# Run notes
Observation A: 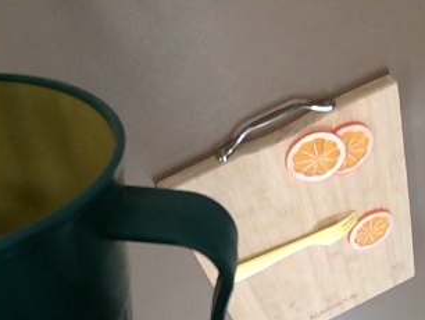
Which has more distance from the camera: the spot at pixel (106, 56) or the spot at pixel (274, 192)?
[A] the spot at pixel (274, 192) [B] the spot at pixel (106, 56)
[A] the spot at pixel (274, 192)
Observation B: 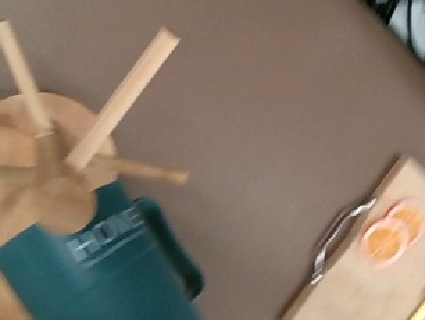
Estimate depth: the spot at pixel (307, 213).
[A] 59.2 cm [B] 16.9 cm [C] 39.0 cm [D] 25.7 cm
[A] 59.2 cm
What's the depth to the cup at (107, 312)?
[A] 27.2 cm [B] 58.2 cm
[A] 27.2 cm
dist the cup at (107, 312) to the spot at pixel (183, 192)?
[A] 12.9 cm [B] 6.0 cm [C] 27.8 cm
[C] 27.8 cm
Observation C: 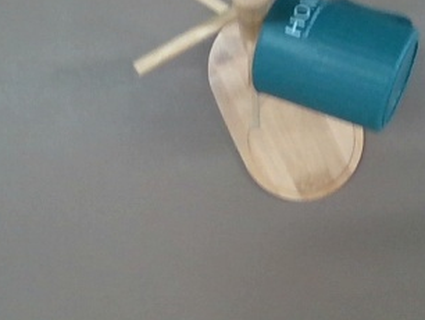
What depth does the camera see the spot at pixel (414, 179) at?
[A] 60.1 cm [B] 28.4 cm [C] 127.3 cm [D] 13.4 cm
[A] 60.1 cm
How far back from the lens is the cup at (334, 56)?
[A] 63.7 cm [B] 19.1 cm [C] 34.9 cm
[C] 34.9 cm
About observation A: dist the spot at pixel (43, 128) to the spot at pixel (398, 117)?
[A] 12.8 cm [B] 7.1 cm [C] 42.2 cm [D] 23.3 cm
[C] 42.2 cm
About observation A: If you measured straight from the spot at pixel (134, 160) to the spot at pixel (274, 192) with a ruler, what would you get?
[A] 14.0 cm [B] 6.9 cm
[A] 14.0 cm
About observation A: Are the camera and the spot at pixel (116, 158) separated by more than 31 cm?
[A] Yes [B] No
[B] No
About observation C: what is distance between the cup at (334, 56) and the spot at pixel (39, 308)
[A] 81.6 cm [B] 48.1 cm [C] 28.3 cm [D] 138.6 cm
[B] 48.1 cm
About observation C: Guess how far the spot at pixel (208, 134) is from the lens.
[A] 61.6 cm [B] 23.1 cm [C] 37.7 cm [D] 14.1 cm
[A] 61.6 cm
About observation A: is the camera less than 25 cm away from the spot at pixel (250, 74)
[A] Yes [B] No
[B] No
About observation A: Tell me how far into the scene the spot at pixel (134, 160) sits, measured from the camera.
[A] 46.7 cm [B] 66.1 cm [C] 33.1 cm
[A] 46.7 cm
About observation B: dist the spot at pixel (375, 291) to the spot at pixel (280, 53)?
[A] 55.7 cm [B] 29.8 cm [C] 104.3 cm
[B] 29.8 cm
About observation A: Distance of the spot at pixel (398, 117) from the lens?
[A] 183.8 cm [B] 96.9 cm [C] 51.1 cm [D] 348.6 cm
[C] 51.1 cm
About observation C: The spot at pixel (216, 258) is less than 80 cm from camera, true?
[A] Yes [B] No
[A] Yes
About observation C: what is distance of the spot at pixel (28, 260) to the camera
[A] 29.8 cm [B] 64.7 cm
[B] 64.7 cm
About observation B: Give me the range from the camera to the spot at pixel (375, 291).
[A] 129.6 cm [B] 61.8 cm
[B] 61.8 cm
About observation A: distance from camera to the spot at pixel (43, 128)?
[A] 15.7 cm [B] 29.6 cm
[A] 15.7 cm
